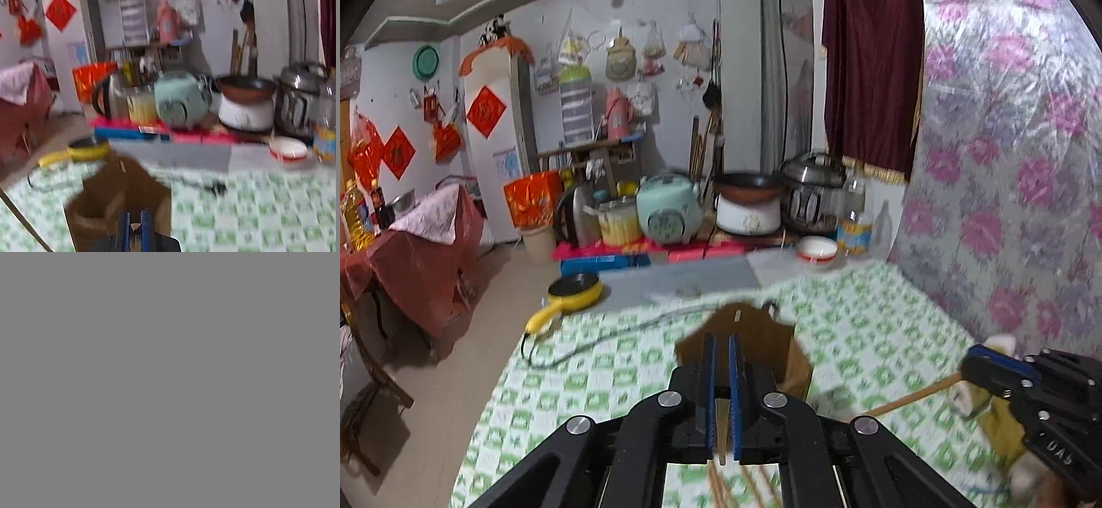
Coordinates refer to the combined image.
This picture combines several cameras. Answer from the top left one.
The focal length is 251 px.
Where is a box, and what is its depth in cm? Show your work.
Position in the image: (132, 186)
Opposite edges: (65, 213), (165, 186)
Span in pixels = sqrt((165 - 65)^2 + (213 - 186)^2) = 104 px
Physical span ≈ 15.0 cm
Distance from the camera = focal length * physical span / span in pixels = 251 * 15.0 / 104 = 36.2 cm
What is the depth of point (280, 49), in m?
1.789
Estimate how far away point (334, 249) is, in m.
0.328
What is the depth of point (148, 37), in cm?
209.7
